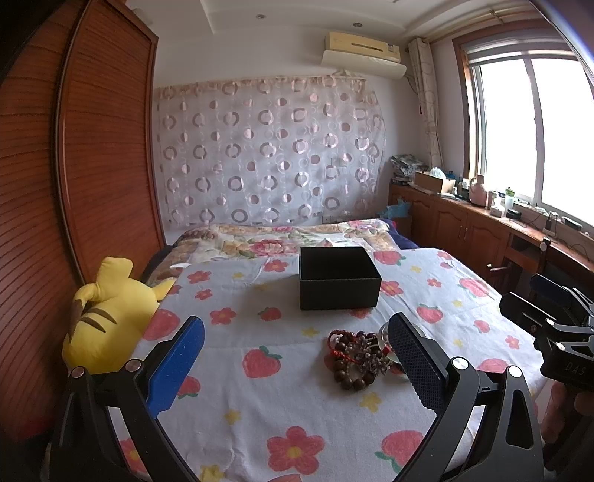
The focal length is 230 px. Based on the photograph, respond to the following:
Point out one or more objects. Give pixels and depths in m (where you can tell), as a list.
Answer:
- wooden wardrobe (100, 148)
- yellow plush toy (108, 315): 0.444 m
- flowered blanket (282, 237): 1.415 m

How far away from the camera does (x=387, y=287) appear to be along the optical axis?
41.0 cm

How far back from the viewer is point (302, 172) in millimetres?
2126

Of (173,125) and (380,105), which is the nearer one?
(173,125)

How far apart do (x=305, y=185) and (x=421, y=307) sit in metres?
1.988

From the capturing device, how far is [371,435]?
16.4cm

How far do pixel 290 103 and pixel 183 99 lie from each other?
1048mm

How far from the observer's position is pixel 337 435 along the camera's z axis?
169 mm

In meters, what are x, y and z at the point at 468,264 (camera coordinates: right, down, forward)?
(1.221, 0.089, 1.287)

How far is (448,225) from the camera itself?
1.479 metres

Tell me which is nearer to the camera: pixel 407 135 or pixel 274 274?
pixel 274 274

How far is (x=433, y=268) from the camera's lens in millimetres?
467

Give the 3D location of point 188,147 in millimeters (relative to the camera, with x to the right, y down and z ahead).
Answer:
(-1042, -1000, 1848)

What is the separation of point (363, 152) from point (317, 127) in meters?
0.532

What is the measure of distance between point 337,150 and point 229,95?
3.905ft

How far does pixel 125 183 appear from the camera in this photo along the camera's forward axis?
0.824 m

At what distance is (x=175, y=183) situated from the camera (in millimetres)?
1965

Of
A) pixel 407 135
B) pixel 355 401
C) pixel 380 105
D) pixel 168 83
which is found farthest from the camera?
pixel 407 135
